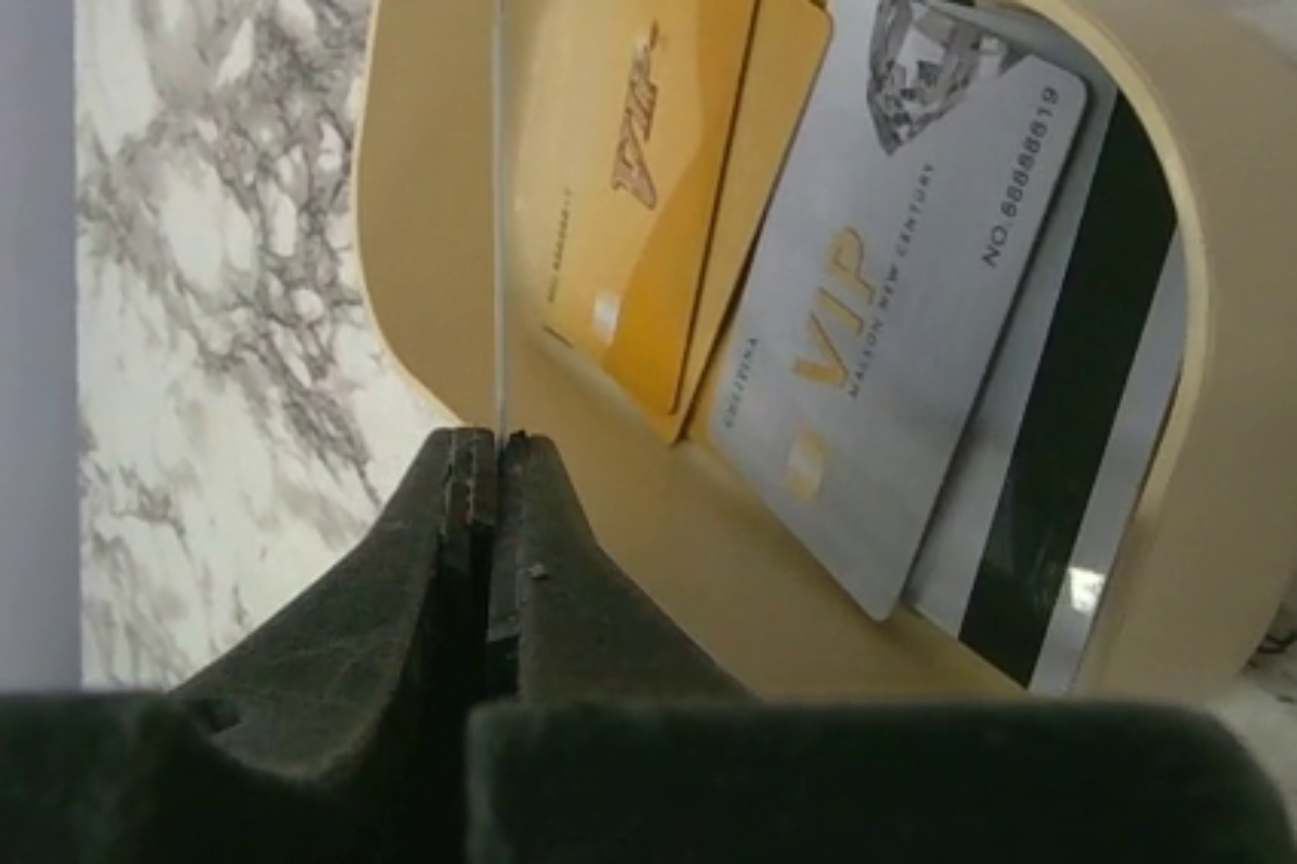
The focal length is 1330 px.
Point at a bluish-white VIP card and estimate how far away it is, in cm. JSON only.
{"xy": [935, 138], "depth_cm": 18.7}
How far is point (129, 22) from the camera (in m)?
0.58
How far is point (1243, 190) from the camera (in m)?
0.13
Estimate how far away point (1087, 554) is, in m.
0.17
